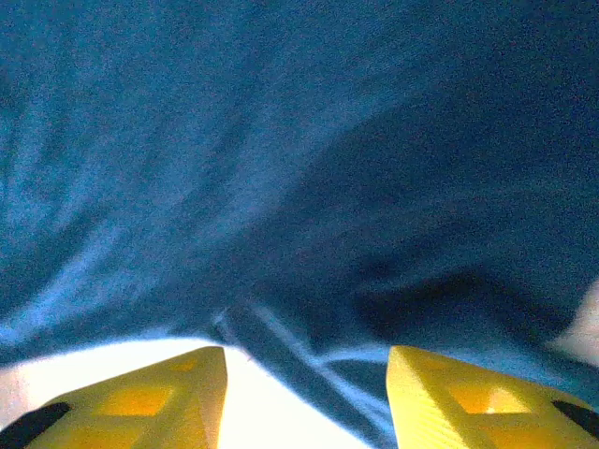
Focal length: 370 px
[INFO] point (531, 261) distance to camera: 142 millimetres
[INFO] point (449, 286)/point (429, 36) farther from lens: point (449, 286)
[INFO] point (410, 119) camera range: 136 millimetres
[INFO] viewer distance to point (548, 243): 138 millimetres
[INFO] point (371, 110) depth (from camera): 140 millimetres
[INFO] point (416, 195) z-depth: 147 millimetres
